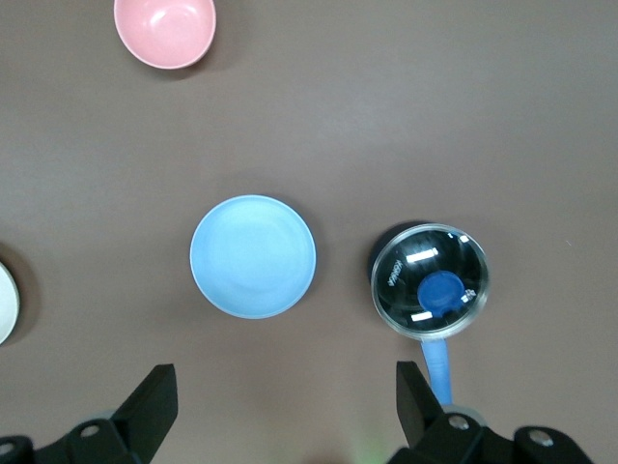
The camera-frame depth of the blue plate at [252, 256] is 61.8 cm.
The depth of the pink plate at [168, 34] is 55.2 cm.
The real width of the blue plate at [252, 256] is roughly 19.9 cm.
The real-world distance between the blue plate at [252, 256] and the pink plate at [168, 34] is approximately 36.0 cm.
